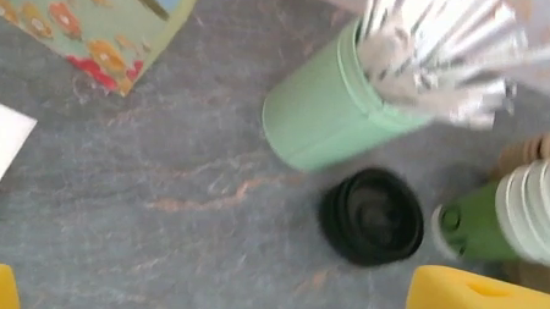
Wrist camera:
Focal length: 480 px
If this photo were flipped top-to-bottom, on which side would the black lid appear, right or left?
right

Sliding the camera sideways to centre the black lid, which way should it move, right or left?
right

